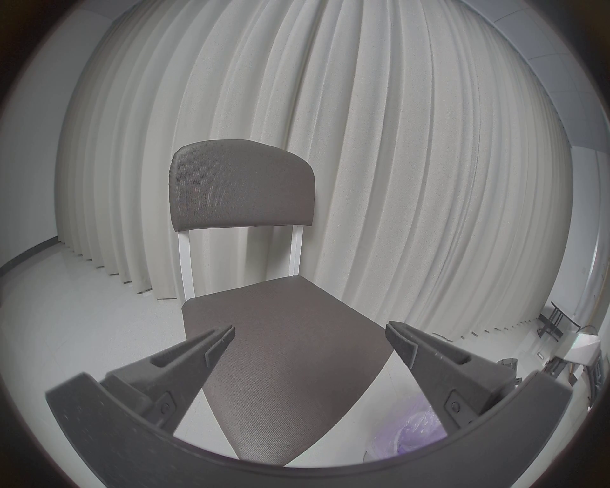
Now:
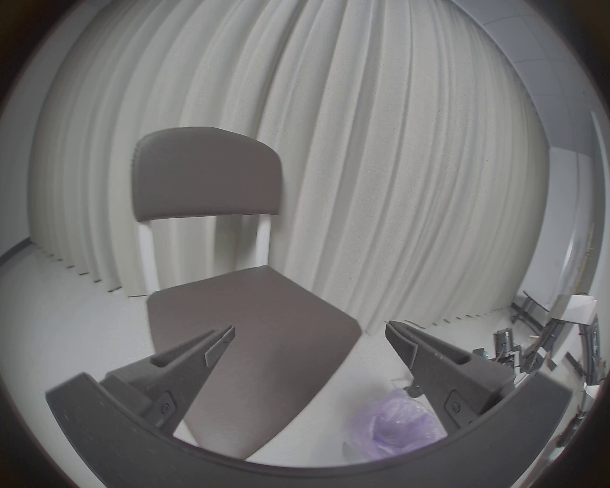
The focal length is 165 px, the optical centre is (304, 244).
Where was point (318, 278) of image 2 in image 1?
[349, 288]
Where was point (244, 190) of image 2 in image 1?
[279, 202]
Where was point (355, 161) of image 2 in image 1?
[386, 170]
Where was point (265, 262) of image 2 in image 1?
[297, 272]
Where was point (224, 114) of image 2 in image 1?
[254, 126]
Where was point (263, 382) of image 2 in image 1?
[298, 393]
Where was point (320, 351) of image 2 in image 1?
[354, 363]
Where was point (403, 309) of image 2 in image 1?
[432, 321]
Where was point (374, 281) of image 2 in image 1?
[404, 292]
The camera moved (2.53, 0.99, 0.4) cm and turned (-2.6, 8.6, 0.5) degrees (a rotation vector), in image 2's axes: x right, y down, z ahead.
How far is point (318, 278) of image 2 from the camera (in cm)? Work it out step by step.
Same point in image 1: (349, 288)
Lens distortion: small
Without the rotation = (349, 288) rotated by (2.6, -8.6, -0.5) degrees = (323, 279)
Shift in x = 323 - 318 = 5 px, too small to triangulate
Estimated depth ≈ 73.7 cm
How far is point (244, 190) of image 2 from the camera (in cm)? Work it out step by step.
Same point in image 1: (279, 202)
Lens distortion: small
Without the rotation = (279, 202) rotated by (2.6, -8.6, -0.5) degrees = (252, 193)
Shift in x = 252 - 244 = 8 px, too small to triangulate
Estimated depth ≈ 40.2 cm
